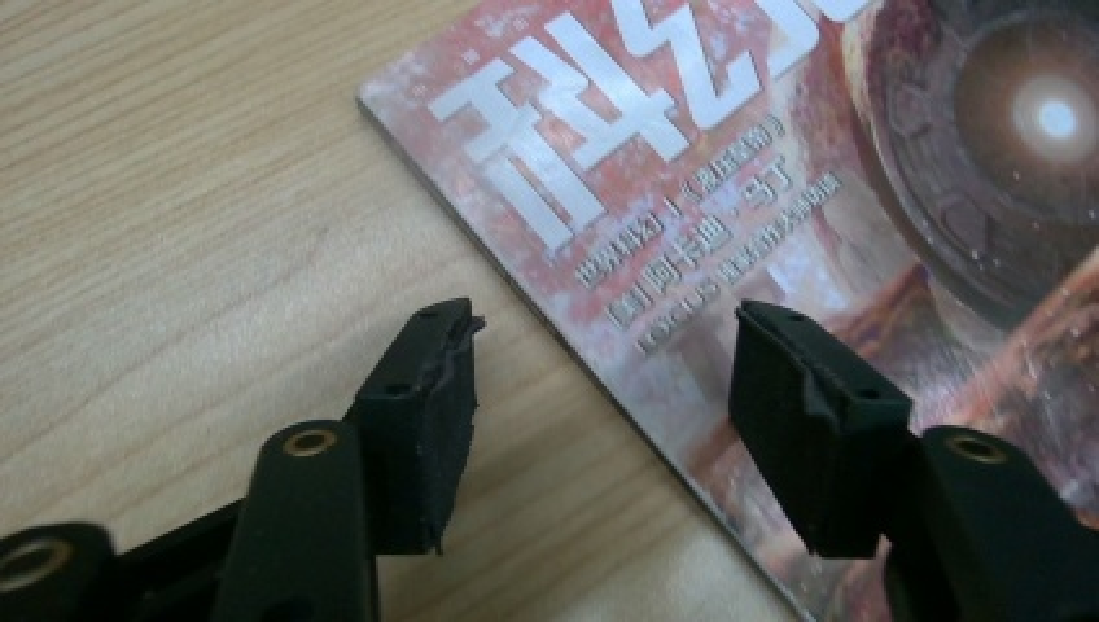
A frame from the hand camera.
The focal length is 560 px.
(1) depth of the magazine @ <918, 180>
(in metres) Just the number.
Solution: 0.128
